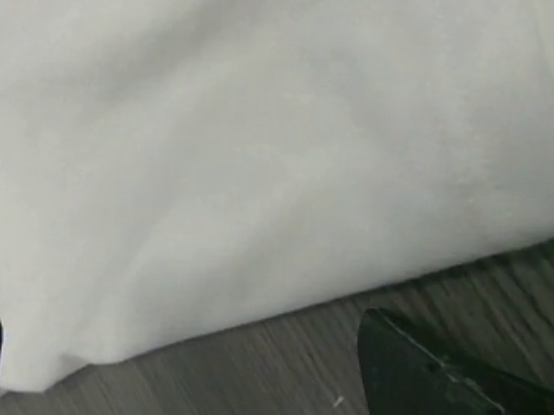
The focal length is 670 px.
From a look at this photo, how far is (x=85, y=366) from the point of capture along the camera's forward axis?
21.7cm

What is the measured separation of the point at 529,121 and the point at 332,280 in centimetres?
5.4

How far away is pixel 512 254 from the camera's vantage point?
0.446 feet

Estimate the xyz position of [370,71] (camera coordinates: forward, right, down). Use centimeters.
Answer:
(13.7, 1.8, -2.7)

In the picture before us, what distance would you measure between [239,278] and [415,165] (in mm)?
54

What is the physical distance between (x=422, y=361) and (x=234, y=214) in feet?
0.212

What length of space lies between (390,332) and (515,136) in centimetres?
4.3

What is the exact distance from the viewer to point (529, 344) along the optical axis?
0.451 feet

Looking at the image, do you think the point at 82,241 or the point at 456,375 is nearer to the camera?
the point at 456,375

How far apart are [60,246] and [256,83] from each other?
0.088 m

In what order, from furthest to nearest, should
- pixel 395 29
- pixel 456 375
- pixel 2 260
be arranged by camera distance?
pixel 2 260
pixel 395 29
pixel 456 375

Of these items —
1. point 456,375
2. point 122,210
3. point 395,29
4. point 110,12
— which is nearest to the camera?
point 456,375

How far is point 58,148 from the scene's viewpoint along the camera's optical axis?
19.1cm

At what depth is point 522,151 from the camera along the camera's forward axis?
12.3 cm

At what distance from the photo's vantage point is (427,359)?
0.374 ft

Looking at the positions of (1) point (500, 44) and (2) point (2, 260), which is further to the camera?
(2) point (2, 260)

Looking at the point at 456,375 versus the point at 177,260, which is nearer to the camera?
the point at 456,375

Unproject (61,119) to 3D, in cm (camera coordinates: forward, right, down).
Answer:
(18.5, -6.1, -2.5)

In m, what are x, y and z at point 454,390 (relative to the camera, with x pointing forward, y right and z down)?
(0.102, 0.027, 0.028)

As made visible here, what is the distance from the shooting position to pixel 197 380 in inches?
7.46

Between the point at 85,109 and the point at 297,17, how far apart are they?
0.068 m

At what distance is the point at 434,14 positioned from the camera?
0.421 ft

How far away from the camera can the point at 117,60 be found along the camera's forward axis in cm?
16.4
